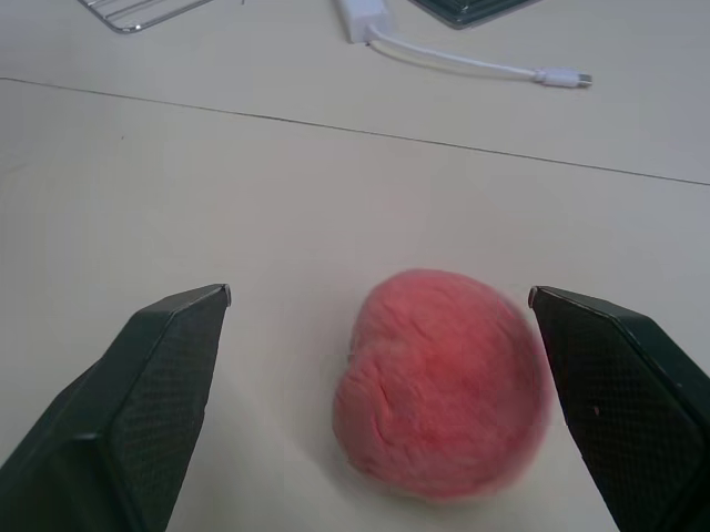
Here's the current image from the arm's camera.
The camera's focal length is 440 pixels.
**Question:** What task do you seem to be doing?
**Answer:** Probably grasping the pinkish-red object

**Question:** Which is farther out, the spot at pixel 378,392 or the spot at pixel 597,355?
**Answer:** the spot at pixel 378,392

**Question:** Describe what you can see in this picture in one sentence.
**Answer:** A round, fuzzy-looking pinkish-red object sits on a pale surface between two dark gripper fingers, with a white cable and part of a wire rack behind it.

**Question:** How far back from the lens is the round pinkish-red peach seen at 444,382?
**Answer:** about 9.5 cm

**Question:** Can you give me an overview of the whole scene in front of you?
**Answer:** My two dark gripper fingers are open on either side of a rounded, soft-looking pinkish-red object on a pale surface with a thin dark seam running across it. Farther back there is a white cable with a metal-tipped plug attached to a white adapter, part of a metal wire rack, and the edge of a dark green object.

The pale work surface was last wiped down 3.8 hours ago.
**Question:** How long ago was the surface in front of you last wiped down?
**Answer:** 3.8 hours ago

